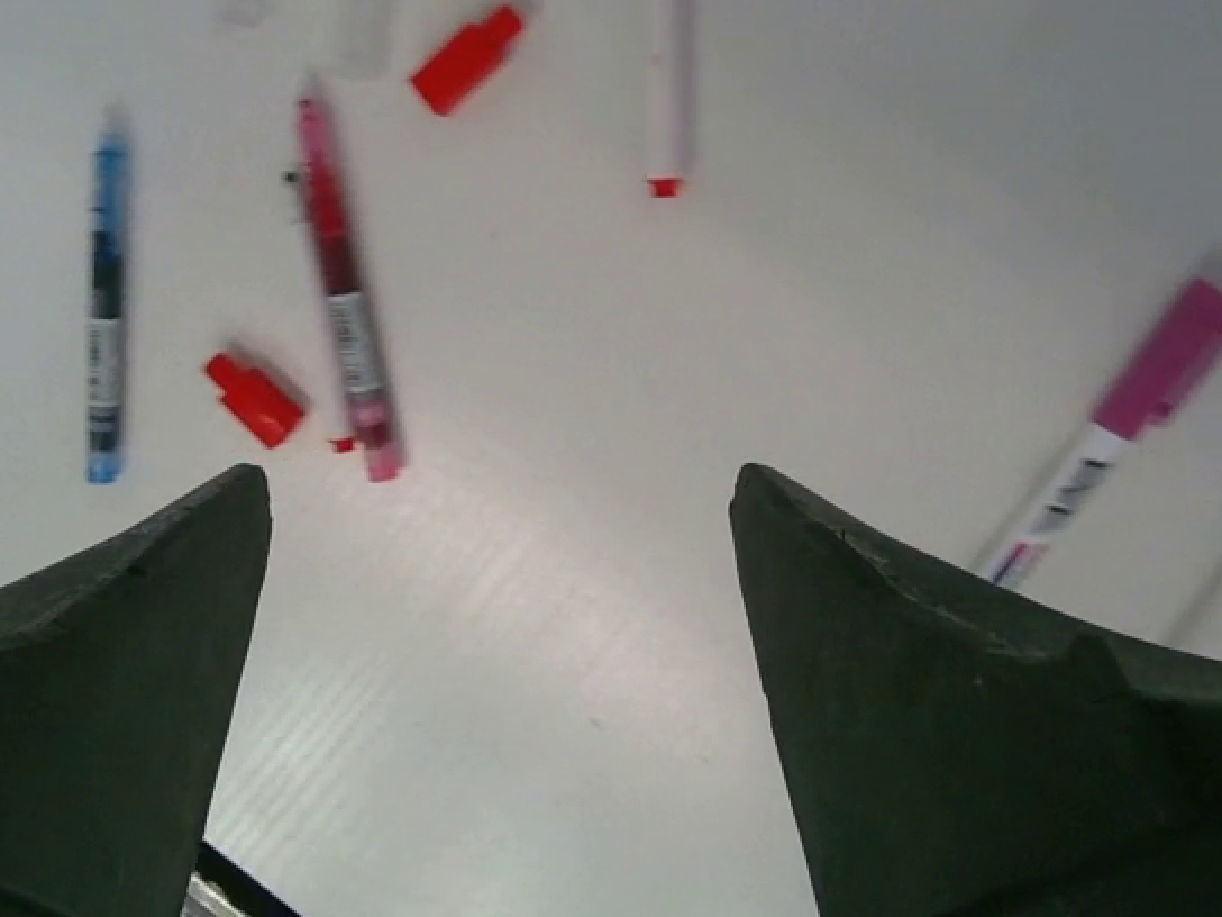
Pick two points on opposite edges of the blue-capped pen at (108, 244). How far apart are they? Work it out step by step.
Real span ~ 12.1 cm
Edge pixels: (102, 482), (112, 111)
Span in pixels = sqrt((112 - 102)**2 + (482 - 111)**2) = 371 px
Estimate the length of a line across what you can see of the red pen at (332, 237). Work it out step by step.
Real span ~ 12.0 cm
Edge pixels: (307, 84), (373, 479)
Span in pixels = sqrt((373 - 307)**2 + (479 - 84)**2) = 400 px
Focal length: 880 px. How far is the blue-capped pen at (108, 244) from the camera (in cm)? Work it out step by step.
Distance from the camera = focal length * real span / span in pixels = 880 * 12.1 / 371 = 28.7 cm
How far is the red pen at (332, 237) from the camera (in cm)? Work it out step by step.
Distance from the camera = focal length * real span / span in pixels = 880 * 12.0 / 400 = 26.4 cm
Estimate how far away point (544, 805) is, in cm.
29.0
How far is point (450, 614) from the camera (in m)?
0.283
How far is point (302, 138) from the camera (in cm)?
25.8
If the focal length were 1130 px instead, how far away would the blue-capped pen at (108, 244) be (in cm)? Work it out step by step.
Distance from the camera = focal length * real span / span in pixels = 1130 * 12.1 / 371 = 36.9 cm
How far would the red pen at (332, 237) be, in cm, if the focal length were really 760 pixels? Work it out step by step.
Distance from the camera = focal length * real span / span in pixels = 760 * 12.0 / 400 = 22.8 cm
